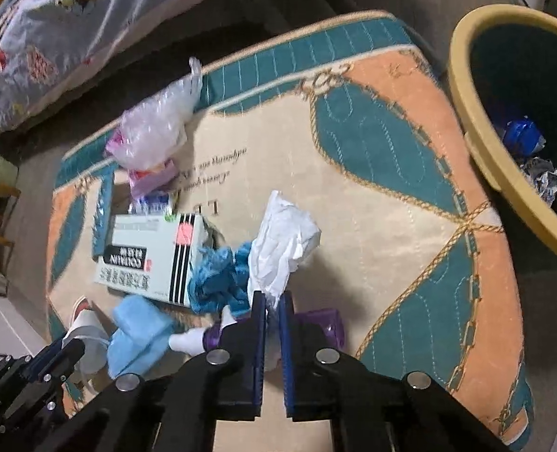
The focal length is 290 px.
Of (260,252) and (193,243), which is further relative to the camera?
(193,243)

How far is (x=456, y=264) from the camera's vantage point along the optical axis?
6.18 inches

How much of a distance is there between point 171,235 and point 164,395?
0.173m

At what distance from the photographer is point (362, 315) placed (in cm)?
17.3

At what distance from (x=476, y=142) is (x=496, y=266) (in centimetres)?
8.0

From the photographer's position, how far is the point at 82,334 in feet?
0.633

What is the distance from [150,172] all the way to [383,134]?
0.200 metres

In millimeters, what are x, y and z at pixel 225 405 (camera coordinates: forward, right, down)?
(63, -13, 46)

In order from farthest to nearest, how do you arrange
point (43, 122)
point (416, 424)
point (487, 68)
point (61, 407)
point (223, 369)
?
1. point (43, 122)
2. point (487, 68)
3. point (61, 407)
4. point (223, 369)
5. point (416, 424)

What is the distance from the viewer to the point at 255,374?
7.2cm

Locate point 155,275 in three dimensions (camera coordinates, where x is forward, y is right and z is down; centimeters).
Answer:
(21.9, -10.0, 4.0)

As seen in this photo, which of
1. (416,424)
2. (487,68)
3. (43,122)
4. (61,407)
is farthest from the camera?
(43,122)

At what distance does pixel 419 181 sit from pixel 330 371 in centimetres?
15.2

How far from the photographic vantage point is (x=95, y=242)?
0.255 meters

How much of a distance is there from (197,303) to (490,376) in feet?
0.677

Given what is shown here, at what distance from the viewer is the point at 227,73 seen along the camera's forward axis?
0.901 feet

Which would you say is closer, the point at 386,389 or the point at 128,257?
the point at 386,389

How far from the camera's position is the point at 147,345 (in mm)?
190

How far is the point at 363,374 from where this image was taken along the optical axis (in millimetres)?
70

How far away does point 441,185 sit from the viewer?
0.565 ft

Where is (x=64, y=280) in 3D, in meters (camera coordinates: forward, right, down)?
(0.294, -0.277, 0.070)

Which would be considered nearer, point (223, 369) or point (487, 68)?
point (223, 369)

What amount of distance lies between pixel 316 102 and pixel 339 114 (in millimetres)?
25
